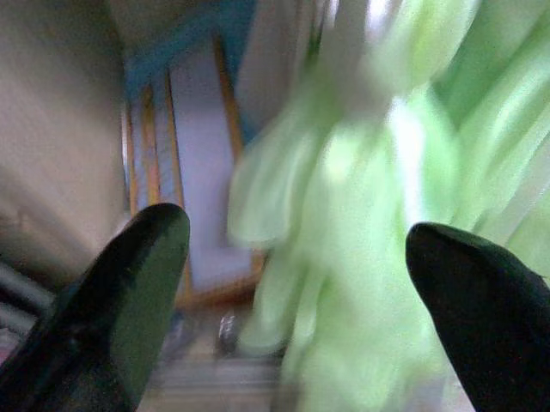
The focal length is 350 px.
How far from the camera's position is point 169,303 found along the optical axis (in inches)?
3.51

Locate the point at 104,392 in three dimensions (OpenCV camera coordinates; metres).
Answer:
(-0.029, 0.032, 0.059)

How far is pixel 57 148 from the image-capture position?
0.42m

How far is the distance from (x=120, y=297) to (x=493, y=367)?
0.07m

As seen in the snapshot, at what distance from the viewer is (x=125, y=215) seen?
53.5cm

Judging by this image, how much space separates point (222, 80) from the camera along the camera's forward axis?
0.51m

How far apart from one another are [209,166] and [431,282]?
40.7 cm

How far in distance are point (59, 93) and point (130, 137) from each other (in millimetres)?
126

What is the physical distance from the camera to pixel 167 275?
0.281 feet

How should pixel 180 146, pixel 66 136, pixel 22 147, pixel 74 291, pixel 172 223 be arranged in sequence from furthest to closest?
pixel 180 146 > pixel 66 136 > pixel 22 147 > pixel 172 223 > pixel 74 291

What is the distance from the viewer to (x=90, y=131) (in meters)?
0.48

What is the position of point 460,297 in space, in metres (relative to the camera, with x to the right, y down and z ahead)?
(0.041, 0.020, 0.078)

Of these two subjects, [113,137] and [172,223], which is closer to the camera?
[172,223]

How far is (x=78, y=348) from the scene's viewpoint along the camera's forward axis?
2.14 inches

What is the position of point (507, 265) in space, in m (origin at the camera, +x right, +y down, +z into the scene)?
(0.046, 0.012, 0.070)

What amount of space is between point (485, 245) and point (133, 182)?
1.692ft

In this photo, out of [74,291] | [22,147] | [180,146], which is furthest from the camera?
[180,146]

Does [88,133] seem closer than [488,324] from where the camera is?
No

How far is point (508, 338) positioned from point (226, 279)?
0.37 metres

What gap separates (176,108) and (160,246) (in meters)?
0.49

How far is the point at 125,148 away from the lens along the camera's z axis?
0.55m

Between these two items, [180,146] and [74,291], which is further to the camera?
[180,146]

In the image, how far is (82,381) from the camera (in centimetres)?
5.4
